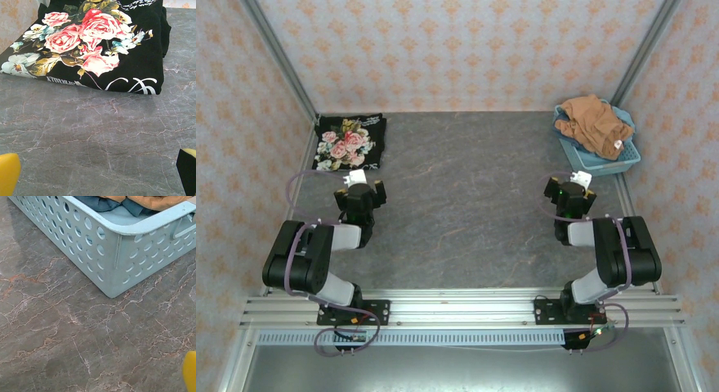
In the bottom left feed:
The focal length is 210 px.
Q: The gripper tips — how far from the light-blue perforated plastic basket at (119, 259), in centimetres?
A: about 8.1 centimeters
